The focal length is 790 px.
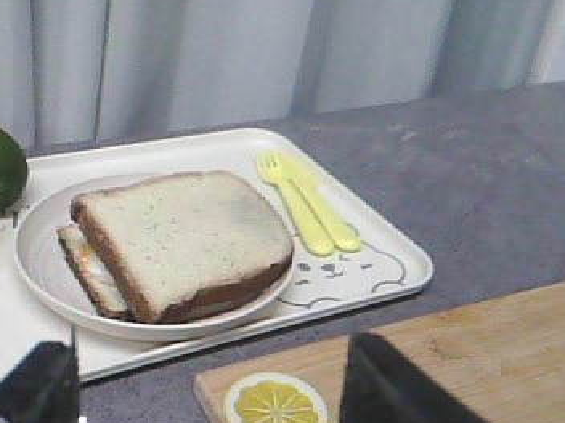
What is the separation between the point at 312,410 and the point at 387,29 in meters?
0.53

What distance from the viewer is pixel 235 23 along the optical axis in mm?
786

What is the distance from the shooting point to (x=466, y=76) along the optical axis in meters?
0.95

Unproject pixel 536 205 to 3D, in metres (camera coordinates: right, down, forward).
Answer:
(0.222, -0.005, 0.720)

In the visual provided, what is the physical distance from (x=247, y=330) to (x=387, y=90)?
1.565 ft

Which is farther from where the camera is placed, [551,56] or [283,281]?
[551,56]

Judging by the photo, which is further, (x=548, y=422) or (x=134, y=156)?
(x=134, y=156)

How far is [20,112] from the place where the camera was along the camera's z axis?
68.4 centimetres

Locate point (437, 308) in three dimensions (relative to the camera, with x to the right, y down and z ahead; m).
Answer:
(0.110, 0.069, 0.577)

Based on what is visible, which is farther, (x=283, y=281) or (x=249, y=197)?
(x=249, y=197)

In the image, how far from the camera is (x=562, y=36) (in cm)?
97.2

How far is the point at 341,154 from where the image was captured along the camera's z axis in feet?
2.51

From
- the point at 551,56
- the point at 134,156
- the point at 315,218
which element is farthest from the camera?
the point at 551,56

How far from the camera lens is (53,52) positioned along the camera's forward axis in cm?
67.7

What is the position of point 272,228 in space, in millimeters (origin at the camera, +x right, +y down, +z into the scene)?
(-8, 12, 559)

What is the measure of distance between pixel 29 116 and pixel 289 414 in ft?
1.31

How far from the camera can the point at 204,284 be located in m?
0.50

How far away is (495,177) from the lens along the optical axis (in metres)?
0.76

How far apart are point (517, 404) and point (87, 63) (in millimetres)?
450

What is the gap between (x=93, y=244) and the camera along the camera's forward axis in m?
0.50

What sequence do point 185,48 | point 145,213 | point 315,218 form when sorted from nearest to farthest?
point 145,213 → point 315,218 → point 185,48

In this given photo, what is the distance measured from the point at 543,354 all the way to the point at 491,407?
68mm

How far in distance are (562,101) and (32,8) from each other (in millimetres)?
604
